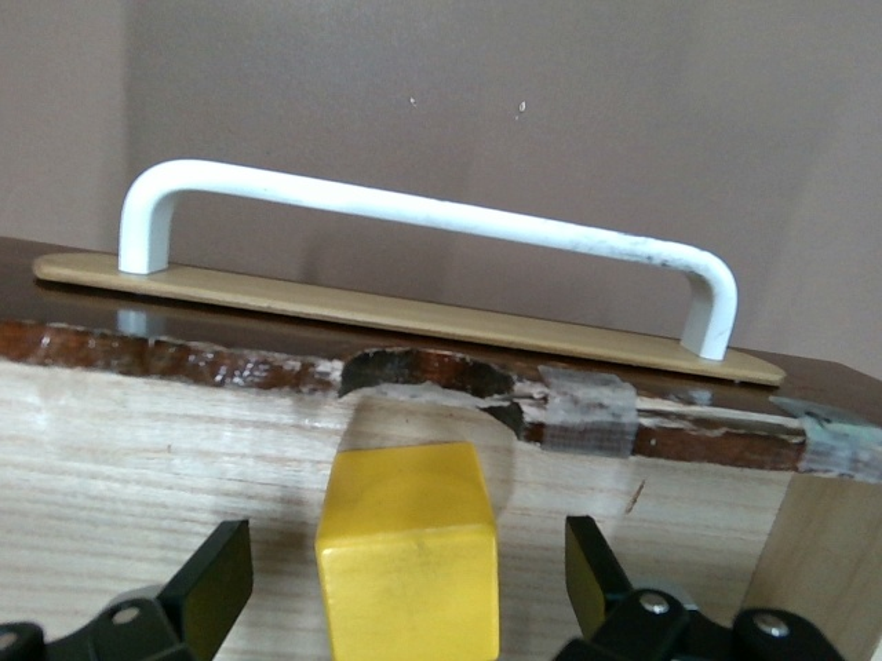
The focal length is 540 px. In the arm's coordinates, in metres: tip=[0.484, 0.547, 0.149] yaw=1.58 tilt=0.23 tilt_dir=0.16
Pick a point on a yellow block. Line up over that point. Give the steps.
Yellow block: at (405, 543)
Going straight down, the gripper lands at: (409, 526)
Error right in the image ≈ 0.000 m
Error up in the image ≈ 0.012 m (measured parallel to the ground, though from here the point appears below the landing spot)
Image right, in the arm's axes = (cos(yaw), sin(yaw)) = (cos(1.58), sin(1.58)) = (-0.009, 1.000)
Image up, in the arm's axes = (-sin(yaw), cos(yaw)) = (-1.000, -0.009)
Move = error right * image right + error up * image up = 0.000 * (-0.009, 1.000) + 0.012 * (-1.000, -0.009) = (-0.012, 0.000) m
Goal = tip + move = (0.484, 0.547) + (-0.012, 0.000) = (0.472, 0.547) m
Distance to move = sqrt((-0.012)^2 + 0.000^2) = 0.012 m
Lined up before moving (within 0.02 m)? 0.012 < 0.02, so yes
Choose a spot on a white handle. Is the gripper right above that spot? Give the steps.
White handle: at (148, 207)
Going straight down, the gripper lands at: (409, 526)
Error right in the image ≈ -0.061 m
Error up in the image ≈ 0.098 m
Image right, in the arm's axes = (cos(yaw), sin(yaw)) = (cos(1.58), sin(1.58)) = (-0.009, 1.000)
Image up, in the arm's axes = (-sin(yaw), cos(yaw)) = (-1.000, -0.009)
Move = error right * image right + error up * image up = -0.061 * (-0.009, 1.000) + 0.098 * (-1.000, -0.009) = (-0.097, -0.062) m
Goal = tip + move = (0.484, 0.547) + (-0.097, -0.062) = (0.387, 0.485) m
Distance to move = sqrt((-0.097)^2 + (-0.062)^2) = 0.115 m
Lined up (within 0.02 m)? 0.115 >= 0.02, so no
